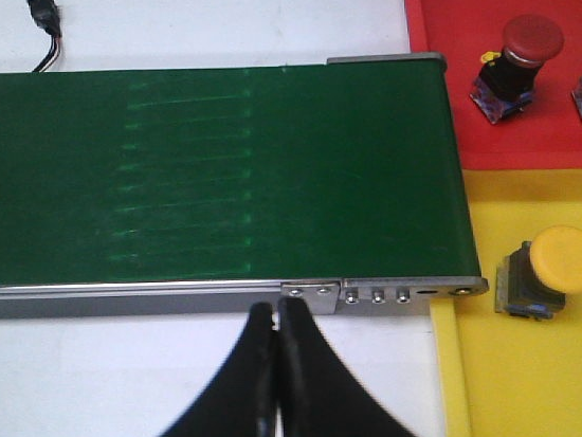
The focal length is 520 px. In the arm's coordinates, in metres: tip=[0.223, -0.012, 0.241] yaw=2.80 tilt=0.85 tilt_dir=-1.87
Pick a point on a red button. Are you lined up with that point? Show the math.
Red button: at (533, 36)
Going straight down, the gripper lands at: (308, 427)
Offset right in the picture ≈ 0.158 m
Offset up in the picture ≈ 0.224 m
Picture right, in the arm's axes = (cos(yaw), sin(yaw)) = (cos(2.80), sin(2.80)) = (-0.942, 0.335)
Picture up, in the arm's axes = (-sin(yaw), cos(yaw)) = (-0.335, -0.942)
Move = offset right × picture right + offset up × picture up = 0.158 × (-0.942, 0.335) + 0.224 × (-0.335, -0.942) = (-0.224, -0.158) m
New position = tip + move = (0.223, -0.012) + (-0.224, -0.158) = (-0.001, -0.170) m
Length of the move = √((-0.224)² + (-0.158)²) = 0.274 m
Lined up (within 0.02 m)? 0.274 ≥ 0.02, so no
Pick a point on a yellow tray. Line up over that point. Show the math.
Yellow tray: at (530, 390)
Going straight down, the gripper lands at: (308, 427)
Offset right in the picture ≈ 0.136 m
Offset up in the picture ≈ 0.018 m
Picture right, in the arm's axes = (cos(yaw), sin(yaw)) = (cos(2.80), sin(2.80)) = (-0.942, 0.335)
Picture up, in the arm's axes = (-sin(yaw), cos(yaw)) = (-0.335, -0.942)
Move = offset right × picture right + offset up × picture up = 0.136 × (-0.942, 0.335) + 0.018 × (-0.335, -0.942) = (-0.134, 0.029) m
New position = tip + move = (0.223, -0.012) + (-0.134, 0.029) = (0.089, 0.017) m
Length of the move = √((-0.134)² + 0.029²) = 0.137 m
Lined up to begin with (within 0.02 m)? 0.137 ≥ 0.02, so no
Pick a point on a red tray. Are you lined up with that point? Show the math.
Red tray: at (460, 0)
Going straight down, the gripper lands at: (308, 427)
Offset right in the picture ≈ 0.149 m
Offset up in the picture ≈ 0.339 m
Picture right, in the arm's axes = (cos(yaw), sin(yaw)) = (cos(2.80), sin(2.80)) = (-0.942, 0.335)
Picture up, in the arm's axes = (-sin(yaw), cos(yaw)) = (-0.335, -0.942)
Move = offset right × picture right + offset up × picture up = 0.149 × (-0.942, 0.335) + 0.339 × (-0.335, -0.942) = (-0.254, -0.269) m
New position = tip + move = (0.223, -0.012) + (-0.254, -0.269) = (-0.031, -0.281) m
Length of the move = √((-0.254)² + (-0.269)²) = 0.370 m
Lined up (within 0.02 m)? 0.370 ≥ 0.02, so no
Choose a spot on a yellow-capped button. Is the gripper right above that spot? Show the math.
Yellow-capped button: at (568, 261)
Going straight down, the gripper lands at: (308, 427)
Offset right in the picture ≈ 0.141 m
Offset up in the picture ≈ 0.071 m
Picture right, in the arm's axes = (cos(yaw), sin(yaw)) = (cos(2.80), sin(2.80)) = (-0.942, 0.335)
Picture up, in the arm's axes = (-sin(yaw), cos(yaw)) = (-0.335, -0.942)
Move = offset right × picture right + offset up × picture up = 0.141 × (-0.942, 0.335) + 0.071 × (-0.335, -0.942) = (-0.157, -0.020) m
New position = tip + move = (0.223, -0.012) + (-0.157, -0.020) = (0.066, -0.032) m
Length of the move = √((-0.157)² + (-0.020)²) = 0.158 m
Lined up (within 0.02 m)? 0.158 ≥ 0.02, so no
